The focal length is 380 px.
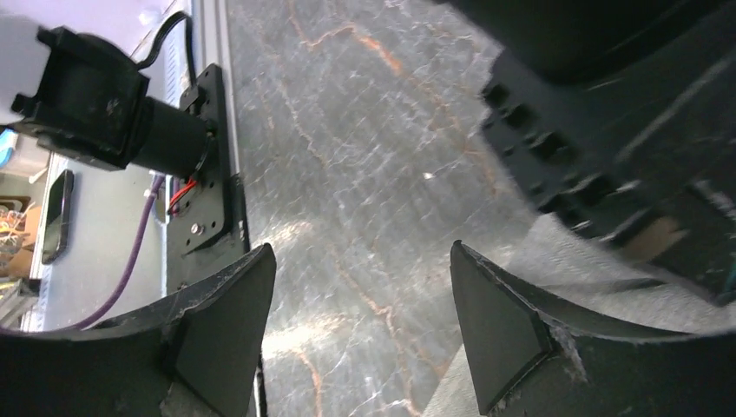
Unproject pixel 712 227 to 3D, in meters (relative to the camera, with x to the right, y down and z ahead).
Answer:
(0.092, 0.005, 0.099)

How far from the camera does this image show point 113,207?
0.49 m

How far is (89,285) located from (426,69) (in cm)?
49.5

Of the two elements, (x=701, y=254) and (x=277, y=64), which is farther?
(x=277, y=64)

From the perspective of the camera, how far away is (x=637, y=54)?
0.07 meters

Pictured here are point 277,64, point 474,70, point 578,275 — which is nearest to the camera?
point 578,275

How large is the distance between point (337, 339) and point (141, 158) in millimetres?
228

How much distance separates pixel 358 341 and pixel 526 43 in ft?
0.61

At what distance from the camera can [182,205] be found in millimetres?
362

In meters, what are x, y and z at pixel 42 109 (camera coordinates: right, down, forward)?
(-0.207, -0.064, 0.238)

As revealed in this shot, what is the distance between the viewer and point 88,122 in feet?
0.86

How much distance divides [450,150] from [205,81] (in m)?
0.30

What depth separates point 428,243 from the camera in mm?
207

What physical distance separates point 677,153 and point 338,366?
0.20 meters

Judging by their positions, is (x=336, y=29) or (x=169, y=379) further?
(x=336, y=29)

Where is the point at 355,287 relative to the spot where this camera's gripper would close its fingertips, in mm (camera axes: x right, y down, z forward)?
(-5, 31, 81)

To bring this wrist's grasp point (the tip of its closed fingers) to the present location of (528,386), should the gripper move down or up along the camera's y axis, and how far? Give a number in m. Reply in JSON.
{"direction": "down", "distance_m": 0.020}

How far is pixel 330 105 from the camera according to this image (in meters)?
0.28

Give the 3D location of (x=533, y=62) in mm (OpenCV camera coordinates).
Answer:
(35, -31, 78)

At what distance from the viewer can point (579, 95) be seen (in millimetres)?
76

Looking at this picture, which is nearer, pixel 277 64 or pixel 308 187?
pixel 308 187

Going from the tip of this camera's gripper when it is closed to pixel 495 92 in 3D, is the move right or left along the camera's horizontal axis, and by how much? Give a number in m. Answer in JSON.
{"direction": "right", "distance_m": 0.041}

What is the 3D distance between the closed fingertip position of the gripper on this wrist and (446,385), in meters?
0.09

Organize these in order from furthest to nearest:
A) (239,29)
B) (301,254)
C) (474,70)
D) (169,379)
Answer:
(239,29)
(301,254)
(474,70)
(169,379)

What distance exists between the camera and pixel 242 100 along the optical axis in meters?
0.36

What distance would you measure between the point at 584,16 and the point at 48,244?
76.6 centimetres

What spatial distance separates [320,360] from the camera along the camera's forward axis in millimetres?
233
